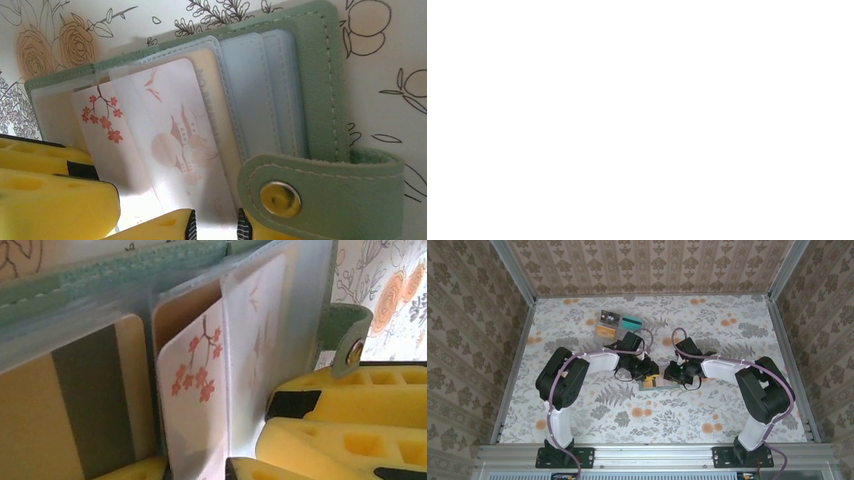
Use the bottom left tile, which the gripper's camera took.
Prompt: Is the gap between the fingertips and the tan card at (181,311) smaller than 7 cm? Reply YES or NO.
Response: YES

